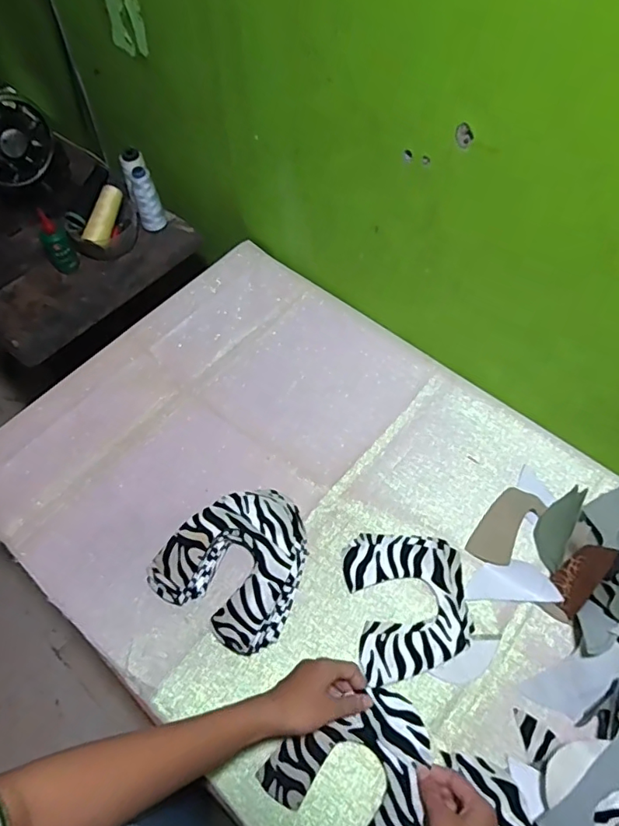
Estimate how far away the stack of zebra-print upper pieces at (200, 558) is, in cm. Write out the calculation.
Opposite edges: (298, 511), (212, 627)
True span ≈ 17.7 cm
Span in pixels = √((298 − 212)² + (627 − 511)²) = 144 px
Focal length ≈ 530 px
Distance from the camera = focal length × true span / span in pixels = 530 × 17.7 / 144 = 65.1 cm
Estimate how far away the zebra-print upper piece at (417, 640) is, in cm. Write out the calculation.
Opposite edges: (380, 533), (380, 687)
True span ≈ 18.0 cm
Span in pixels = 687 − 533 = 154 px
Distance from the camera = focal length × true span / span in pixels = 530 × 18.0 / 154 = 61.9 cm
